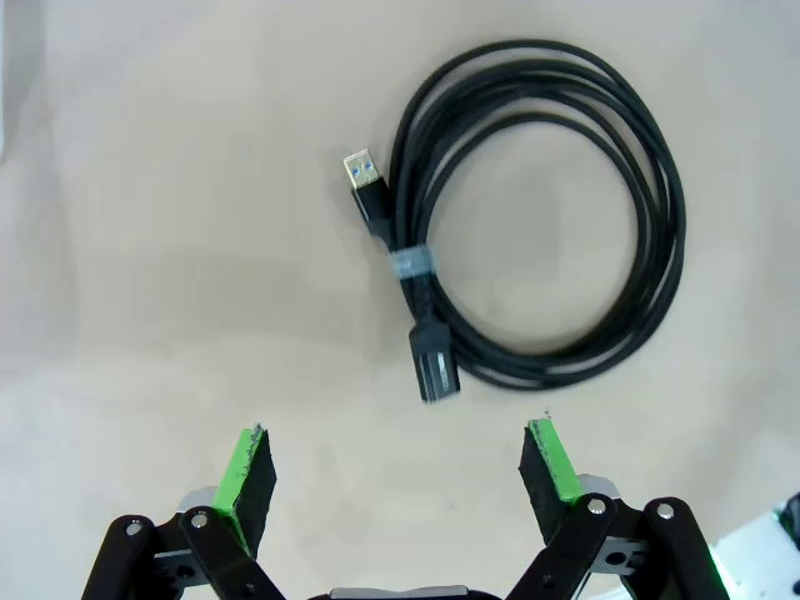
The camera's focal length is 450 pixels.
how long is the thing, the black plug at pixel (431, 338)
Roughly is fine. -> 3 cm
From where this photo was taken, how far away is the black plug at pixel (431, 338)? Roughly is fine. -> 18 cm
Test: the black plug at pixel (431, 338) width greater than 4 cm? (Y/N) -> N
